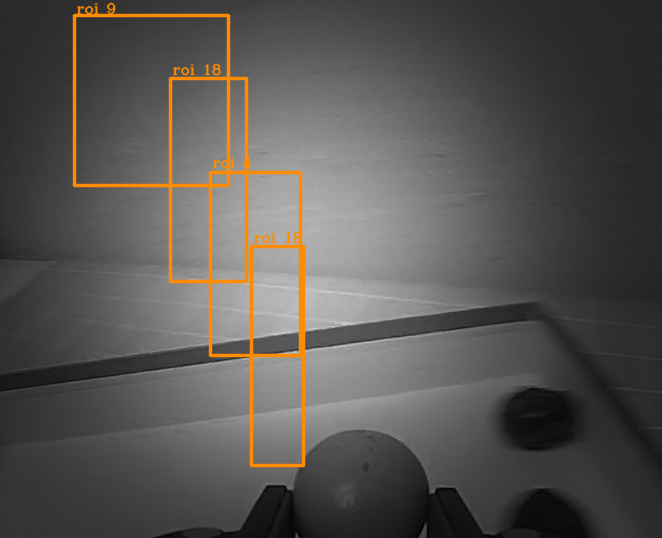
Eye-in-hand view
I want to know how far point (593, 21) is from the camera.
42.2 centimeters.
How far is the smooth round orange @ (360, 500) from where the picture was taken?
13.8 centimeters.
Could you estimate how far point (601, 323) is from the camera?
43.6 centimeters.
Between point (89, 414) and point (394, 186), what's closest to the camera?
Point (89, 414).
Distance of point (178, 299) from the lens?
51.7 centimeters.
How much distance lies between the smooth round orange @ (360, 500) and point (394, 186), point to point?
39.4 centimeters.
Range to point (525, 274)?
50.6 centimeters.
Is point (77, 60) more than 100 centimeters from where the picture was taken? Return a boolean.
False
